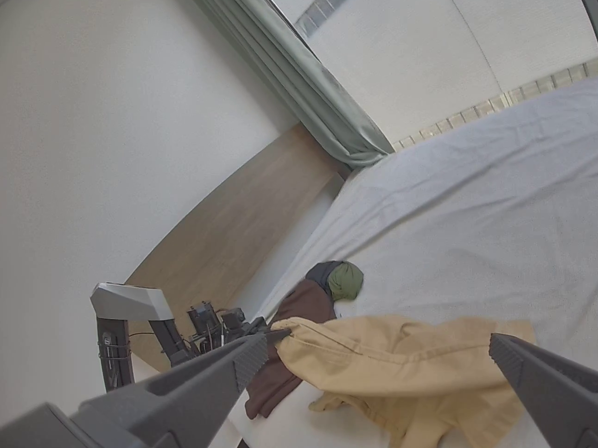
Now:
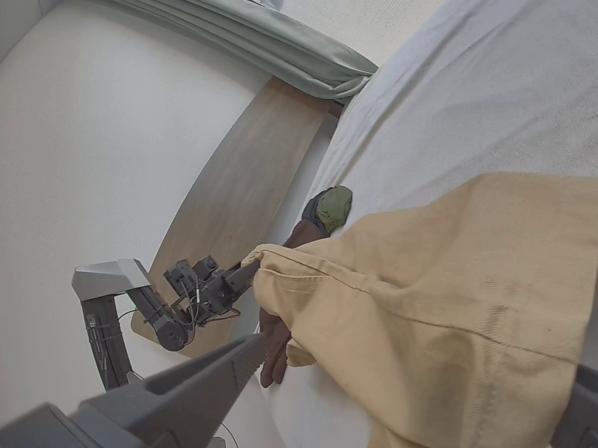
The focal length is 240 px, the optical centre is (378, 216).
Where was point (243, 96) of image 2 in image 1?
[268, 132]
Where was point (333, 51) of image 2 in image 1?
[361, 123]
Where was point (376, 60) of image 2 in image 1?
[394, 143]
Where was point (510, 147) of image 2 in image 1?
[497, 304]
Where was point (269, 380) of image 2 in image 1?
[256, 412]
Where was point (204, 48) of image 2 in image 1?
[247, 69]
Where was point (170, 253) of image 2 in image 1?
[160, 260]
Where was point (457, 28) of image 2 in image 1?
[478, 170]
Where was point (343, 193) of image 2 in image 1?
[357, 274]
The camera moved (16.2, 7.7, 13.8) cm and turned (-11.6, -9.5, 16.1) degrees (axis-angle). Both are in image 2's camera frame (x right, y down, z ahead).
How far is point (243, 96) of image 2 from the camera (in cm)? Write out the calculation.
In image 1: (268, 132)
Lens distortion: too large to triangulate
Estimated depth ≈ 113.6 cm
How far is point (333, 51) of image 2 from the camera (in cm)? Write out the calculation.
In image 1: (361, 123)
Lens distortion: too large to triangulate
Estimated depth ≈ 108.6 cm
